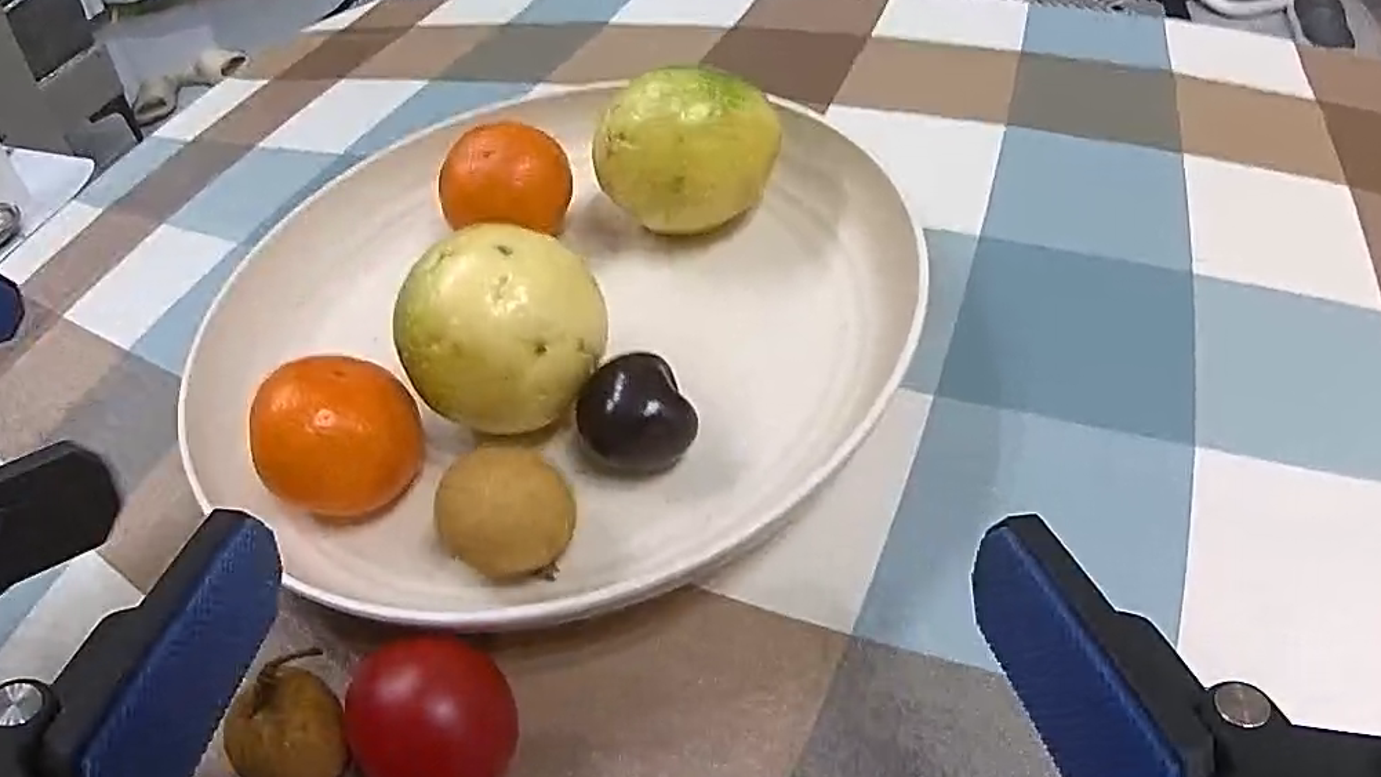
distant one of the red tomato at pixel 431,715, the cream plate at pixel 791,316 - the cream plate
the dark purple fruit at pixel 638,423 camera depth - 19 cm
